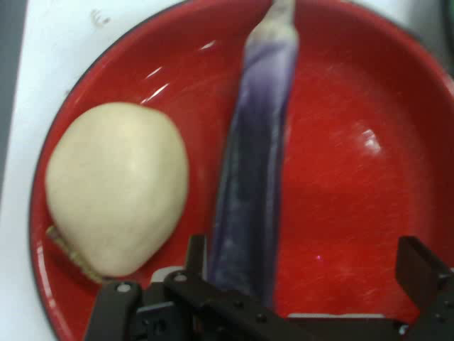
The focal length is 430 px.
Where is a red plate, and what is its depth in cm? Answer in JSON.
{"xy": [369, 163], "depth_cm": 24.6}
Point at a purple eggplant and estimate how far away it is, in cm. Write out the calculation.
Position in the image: (243, 253)
Endpoints: (225, 147), (282, 153)
Size in the image = √((282 − 225)² + (153 − 147)²) = 57 px
Real size ≈ 2.9 cm
Distance from the camera = focal length × real size / size in the image = 430 × 2.9 / 57 = 21.9 cm
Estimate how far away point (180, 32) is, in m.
0.25
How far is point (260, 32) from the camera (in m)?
0.23
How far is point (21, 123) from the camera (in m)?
0.29
